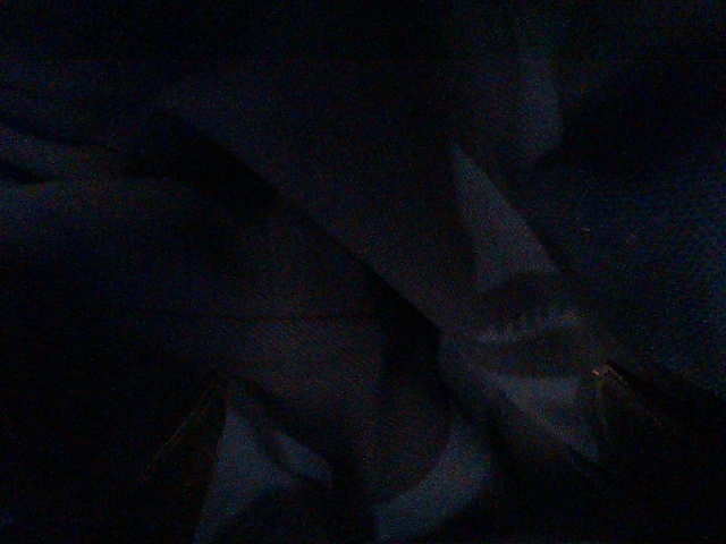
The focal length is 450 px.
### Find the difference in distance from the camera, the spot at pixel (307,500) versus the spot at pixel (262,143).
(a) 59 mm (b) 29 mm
(b) 29 mm

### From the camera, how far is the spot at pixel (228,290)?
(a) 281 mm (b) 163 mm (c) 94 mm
(c) 94 mm

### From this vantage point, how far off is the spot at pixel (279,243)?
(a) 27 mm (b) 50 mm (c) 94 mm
(c) 94 mm

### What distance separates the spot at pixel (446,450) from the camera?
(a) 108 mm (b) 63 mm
(a) 108 mm

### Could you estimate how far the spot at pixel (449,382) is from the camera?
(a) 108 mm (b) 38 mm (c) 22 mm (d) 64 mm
(a) 108 mm

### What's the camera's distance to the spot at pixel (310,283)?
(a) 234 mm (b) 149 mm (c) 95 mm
(c) 95 mm

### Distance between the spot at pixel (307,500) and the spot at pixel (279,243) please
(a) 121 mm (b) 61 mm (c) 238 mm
(b) 61 mm

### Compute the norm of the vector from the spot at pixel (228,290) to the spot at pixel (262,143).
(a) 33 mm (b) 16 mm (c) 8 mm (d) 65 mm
(a) 33 mm

